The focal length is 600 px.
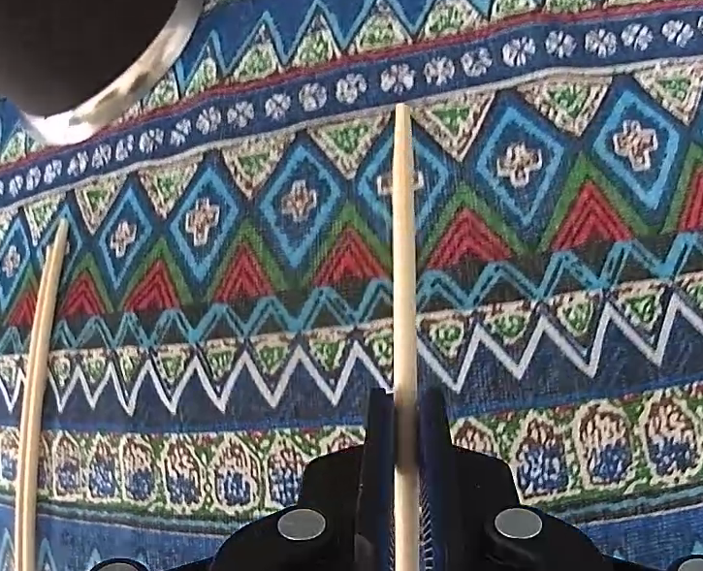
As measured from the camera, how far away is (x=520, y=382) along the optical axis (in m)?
0.156

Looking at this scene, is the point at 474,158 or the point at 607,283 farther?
the point at 474,158

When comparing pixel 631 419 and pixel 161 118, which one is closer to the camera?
pixel 631 419

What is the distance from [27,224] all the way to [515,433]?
22.4cm

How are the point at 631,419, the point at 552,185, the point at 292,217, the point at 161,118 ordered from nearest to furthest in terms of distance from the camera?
1. the point at 631,419
2. the point at 552,185
3. the point at 292,217
4. the point at 161,118

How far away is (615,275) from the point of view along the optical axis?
155mm

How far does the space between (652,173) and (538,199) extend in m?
0.036

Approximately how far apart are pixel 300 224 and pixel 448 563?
0.138 m

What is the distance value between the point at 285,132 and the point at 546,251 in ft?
0.335

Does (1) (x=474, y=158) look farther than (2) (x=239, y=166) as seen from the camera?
No

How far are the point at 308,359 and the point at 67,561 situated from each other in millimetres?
124

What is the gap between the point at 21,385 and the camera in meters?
0.219

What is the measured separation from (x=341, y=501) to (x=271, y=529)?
12 mm

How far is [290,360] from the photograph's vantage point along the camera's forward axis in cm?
18.0

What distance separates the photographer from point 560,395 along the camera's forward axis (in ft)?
0.498

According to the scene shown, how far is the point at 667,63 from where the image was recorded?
16.8 centimetres

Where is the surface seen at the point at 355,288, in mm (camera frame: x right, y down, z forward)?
(1, 1, 182)

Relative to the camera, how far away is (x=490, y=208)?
0.175 m

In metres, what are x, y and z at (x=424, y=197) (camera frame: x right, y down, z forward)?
(0.022, -0.027, 0.182)

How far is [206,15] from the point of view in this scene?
0.812 feet

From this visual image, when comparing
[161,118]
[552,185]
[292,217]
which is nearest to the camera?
[552,185]

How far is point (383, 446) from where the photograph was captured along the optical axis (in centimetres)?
10.0

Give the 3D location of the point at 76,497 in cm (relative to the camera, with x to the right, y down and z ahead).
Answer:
(-10.2, 7.8, 19.3)
